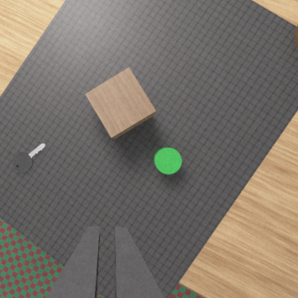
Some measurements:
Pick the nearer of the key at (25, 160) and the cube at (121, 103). The closer one is the cube.
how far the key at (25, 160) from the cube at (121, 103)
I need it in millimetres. Approximately 163 mm.
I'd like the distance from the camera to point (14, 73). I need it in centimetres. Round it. About 40 cm from the camera.
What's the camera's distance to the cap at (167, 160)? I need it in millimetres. I'd estimate 386 mm.
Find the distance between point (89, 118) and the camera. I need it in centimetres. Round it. Maybe 41 cm.
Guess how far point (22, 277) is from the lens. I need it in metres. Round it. Estimated at 1.09 m.
